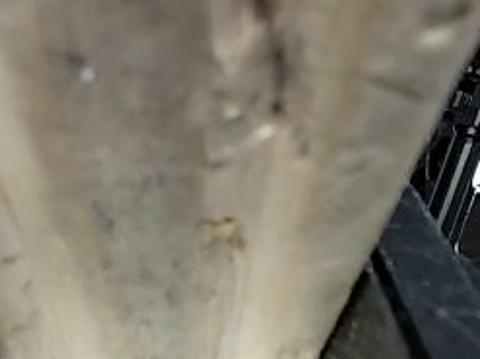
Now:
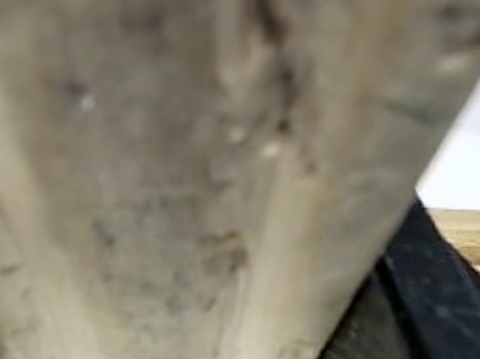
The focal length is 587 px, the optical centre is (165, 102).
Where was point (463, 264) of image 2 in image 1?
on the gripper
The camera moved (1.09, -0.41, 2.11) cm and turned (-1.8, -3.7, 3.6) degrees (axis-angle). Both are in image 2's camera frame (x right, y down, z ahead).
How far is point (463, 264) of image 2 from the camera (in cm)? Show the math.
In image 1: it moves with the camera, so can't triangulate
Depth ≈ 6.2 cm
